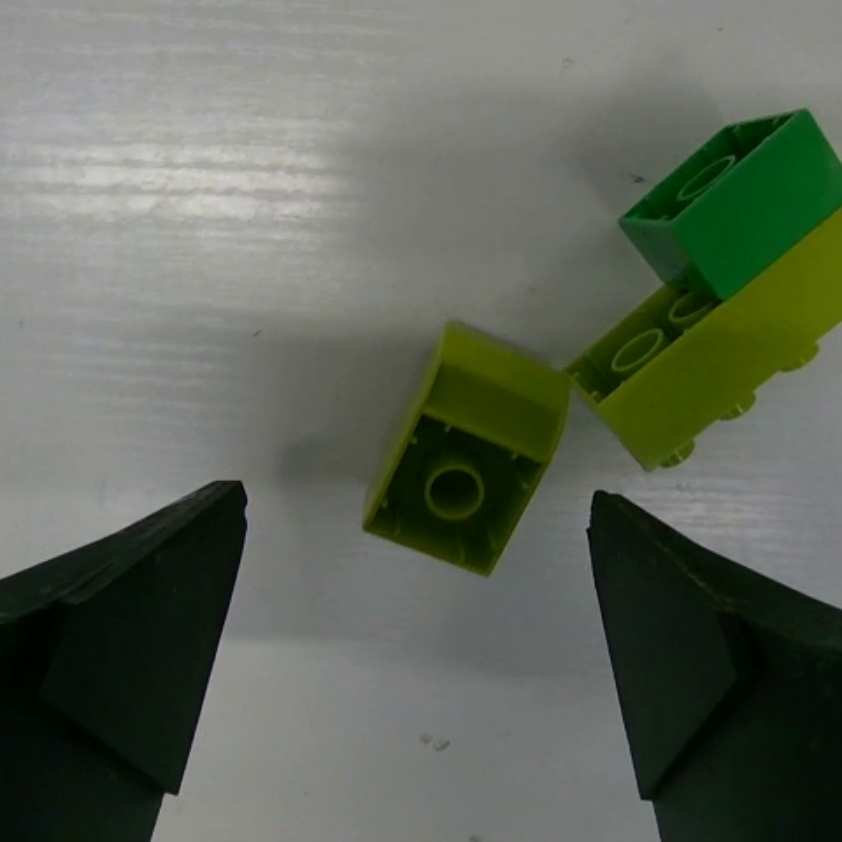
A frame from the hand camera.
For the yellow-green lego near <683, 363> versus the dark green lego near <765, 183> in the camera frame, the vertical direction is down.
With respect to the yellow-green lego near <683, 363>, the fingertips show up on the left side of the frame.
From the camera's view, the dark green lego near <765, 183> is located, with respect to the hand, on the right.
